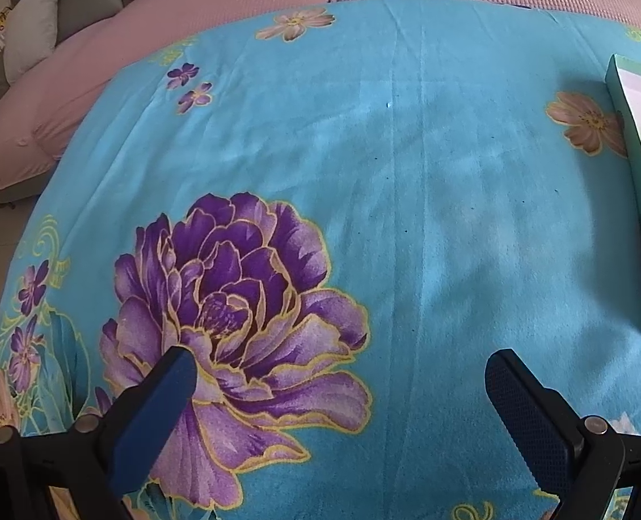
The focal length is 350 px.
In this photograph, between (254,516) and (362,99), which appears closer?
(254,516)

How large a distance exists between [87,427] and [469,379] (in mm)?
153

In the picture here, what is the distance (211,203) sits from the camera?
0.232 m

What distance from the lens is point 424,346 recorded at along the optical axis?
16.1cm

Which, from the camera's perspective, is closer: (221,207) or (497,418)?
(497,418)

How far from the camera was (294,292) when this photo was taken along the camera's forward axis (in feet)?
0.618

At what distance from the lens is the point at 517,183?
18.5cm

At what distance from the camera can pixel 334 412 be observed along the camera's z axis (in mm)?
157

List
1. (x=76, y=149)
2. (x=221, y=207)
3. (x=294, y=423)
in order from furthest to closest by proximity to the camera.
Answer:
1. (x=76, y=149)
2. (x=221, y=207)
3. (x=294, y=423)

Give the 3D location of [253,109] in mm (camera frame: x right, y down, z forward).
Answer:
(-58, -126, 269)

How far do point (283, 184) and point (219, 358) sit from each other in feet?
0.383

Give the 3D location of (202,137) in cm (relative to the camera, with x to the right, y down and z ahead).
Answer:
(-10.1, -10.2, 26.9)

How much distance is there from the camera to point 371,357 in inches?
6.52

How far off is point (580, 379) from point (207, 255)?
22.4 cm

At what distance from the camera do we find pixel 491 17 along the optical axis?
10.47 inches

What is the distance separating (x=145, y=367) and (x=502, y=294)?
0.210m

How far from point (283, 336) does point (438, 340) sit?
0.079 m

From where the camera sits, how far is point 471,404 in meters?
0.142

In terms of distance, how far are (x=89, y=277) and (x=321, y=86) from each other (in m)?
0.242

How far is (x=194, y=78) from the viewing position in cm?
31.8

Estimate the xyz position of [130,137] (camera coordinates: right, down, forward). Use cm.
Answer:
(-19.4, -12.1, 29.8)

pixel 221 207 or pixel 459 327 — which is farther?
pixel 221 207

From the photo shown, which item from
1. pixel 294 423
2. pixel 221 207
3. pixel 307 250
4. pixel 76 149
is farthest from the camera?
pixel 76 149
